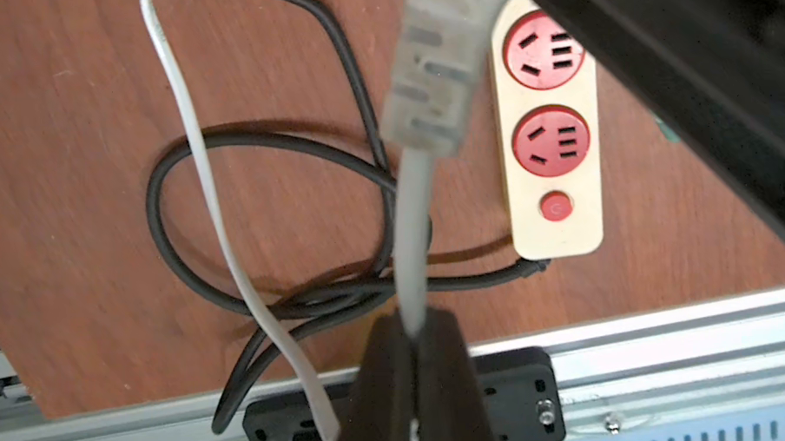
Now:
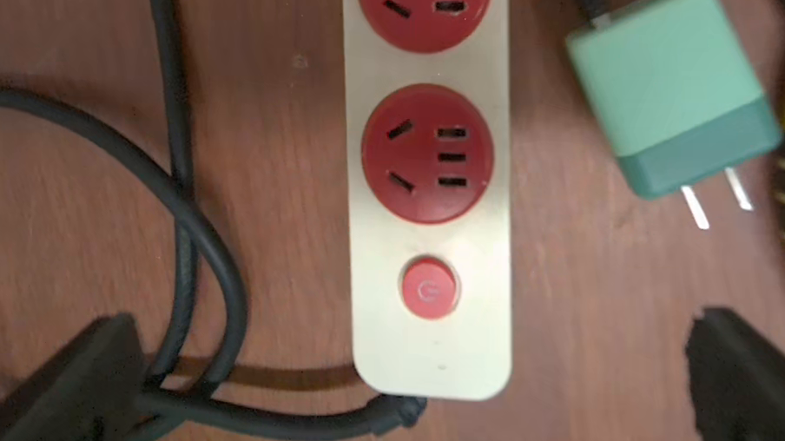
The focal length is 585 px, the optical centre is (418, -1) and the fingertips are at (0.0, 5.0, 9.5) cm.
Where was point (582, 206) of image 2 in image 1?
[636, 148]
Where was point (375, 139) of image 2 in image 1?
[520, 139]
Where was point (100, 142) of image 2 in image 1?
[319, 154]
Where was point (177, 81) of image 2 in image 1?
[368, 108]
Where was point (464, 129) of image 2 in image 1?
[574, 126]
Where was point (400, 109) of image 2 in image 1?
[534, 121]
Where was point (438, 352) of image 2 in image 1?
[562, 235]
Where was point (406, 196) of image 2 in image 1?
[541, 165]
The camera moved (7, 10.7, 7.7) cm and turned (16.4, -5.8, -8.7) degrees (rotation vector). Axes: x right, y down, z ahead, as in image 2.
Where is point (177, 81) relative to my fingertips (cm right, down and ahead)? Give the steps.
In image 1: (368, 108)
Lens distortion: small
Corrected for the turn = (368, 108) rotated by (-16.4, 5.8, 8.7) degrees = (394, 289)
Disparity in x = 394 - 177 = 217 px
Pixels from centre = 394 - 418 = -24 px
Depth = (focal length * move right - pixels from centre * move ahead) / disparity = (585 * 7 - (-24) * 7.7) / 217 = (4095 - (-184.8)) / 217 = 4279.8 / 217 = 19.7 cm
Right of the camera: about -8.1 cm
Down from the camera: about 2.6 cm
Offset = (right, down, depth) - fingertips = (-8.1, 2.6, 19.7) - (0.0, 5.0, 9.5) = (-8.1, -2.4, 10.2) cm
Between the fingers? no
